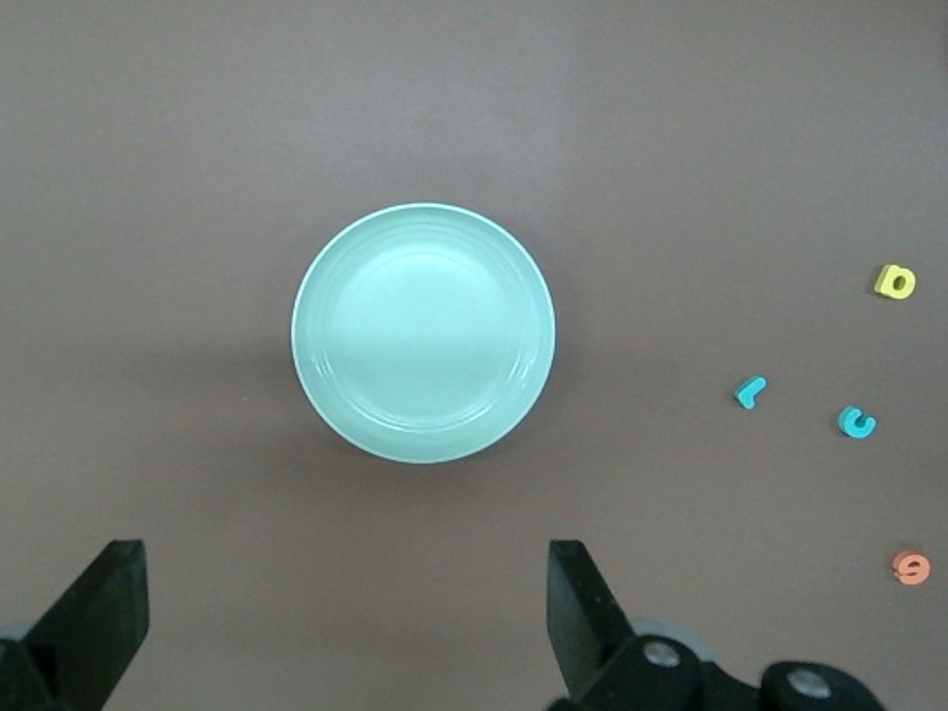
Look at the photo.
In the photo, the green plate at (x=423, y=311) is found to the right of the gripper.
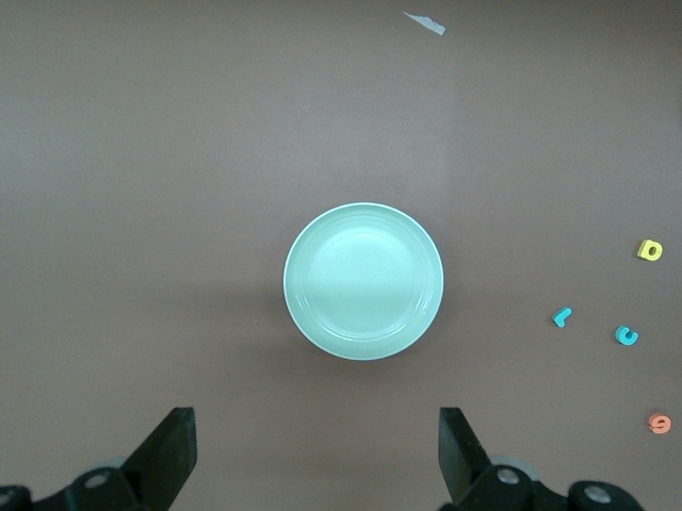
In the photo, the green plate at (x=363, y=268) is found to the right of the gripper.
